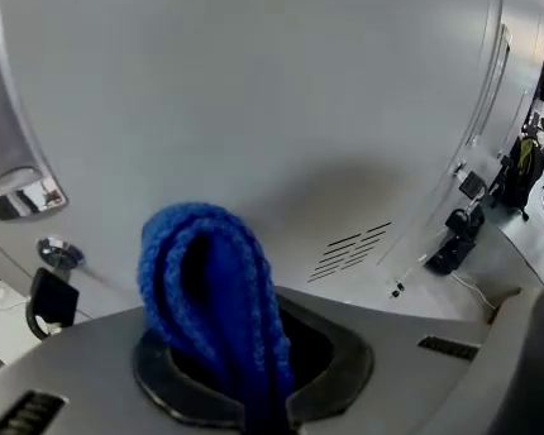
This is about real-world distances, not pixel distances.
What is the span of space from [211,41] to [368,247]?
191mm

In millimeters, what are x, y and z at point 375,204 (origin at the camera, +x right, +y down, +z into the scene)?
(68, -8, 121)

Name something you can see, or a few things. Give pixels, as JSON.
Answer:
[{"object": "locker door", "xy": [256, 62]}, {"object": "cloth", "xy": [210, 288]}]

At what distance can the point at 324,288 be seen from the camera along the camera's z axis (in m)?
0.217

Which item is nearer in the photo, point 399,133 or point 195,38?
point 195,38

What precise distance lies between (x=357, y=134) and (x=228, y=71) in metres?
0.058

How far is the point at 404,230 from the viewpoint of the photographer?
19.1 centimetres

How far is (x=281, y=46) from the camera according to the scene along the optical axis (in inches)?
1.56

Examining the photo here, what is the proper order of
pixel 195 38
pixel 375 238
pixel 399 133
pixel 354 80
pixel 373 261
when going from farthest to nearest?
pixel 373 261, pixel 375 238, pixel 399 133, pixel 354 80, pixel 195 38

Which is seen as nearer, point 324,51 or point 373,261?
point 324,51

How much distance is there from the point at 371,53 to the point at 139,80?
73 mm

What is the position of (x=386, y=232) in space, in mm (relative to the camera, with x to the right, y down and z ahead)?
(106, 15, 168)

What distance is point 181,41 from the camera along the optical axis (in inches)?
1.19

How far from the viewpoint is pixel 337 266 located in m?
0.176

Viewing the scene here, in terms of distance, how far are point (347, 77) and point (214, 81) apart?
44 millimetres

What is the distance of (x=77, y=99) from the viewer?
2.8cm

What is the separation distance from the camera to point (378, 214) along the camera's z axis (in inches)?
5.31

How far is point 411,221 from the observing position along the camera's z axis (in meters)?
0.184
